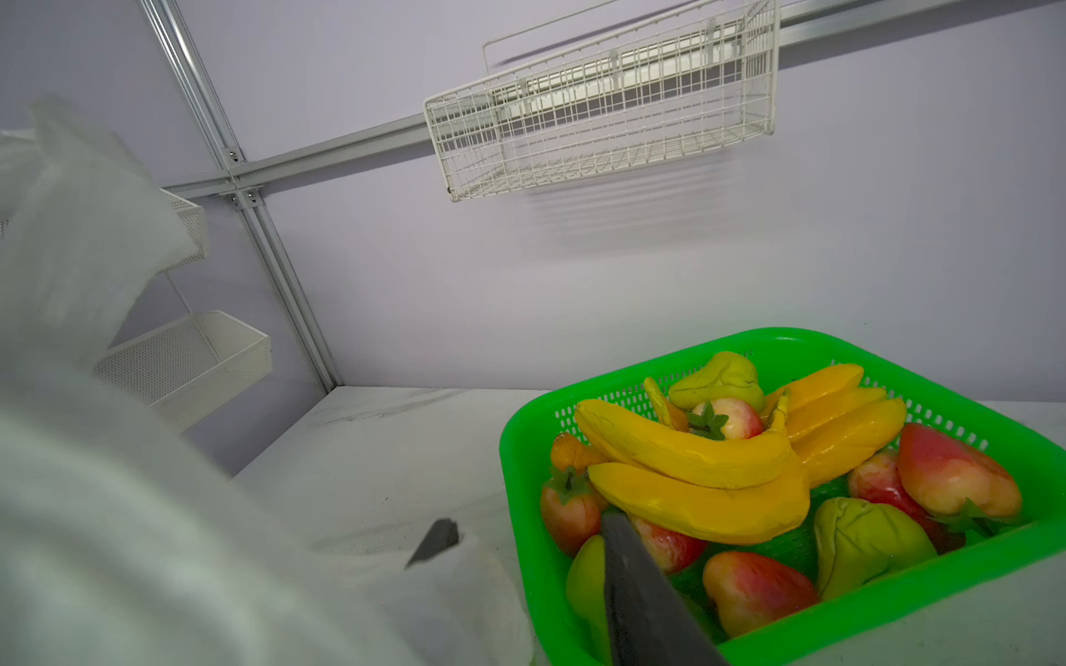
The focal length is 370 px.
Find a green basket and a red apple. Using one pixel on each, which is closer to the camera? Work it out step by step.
Green basket: pixel (790, 352), depth ≈ 42.3 cm
Red apple: pixel (757, 590), depth ≈ 25.7 cm
Depths: 25.7 < 42.3
Closer to the camera: red apple
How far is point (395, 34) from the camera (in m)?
0.46
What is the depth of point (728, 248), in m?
0.45
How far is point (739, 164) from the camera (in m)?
0.41
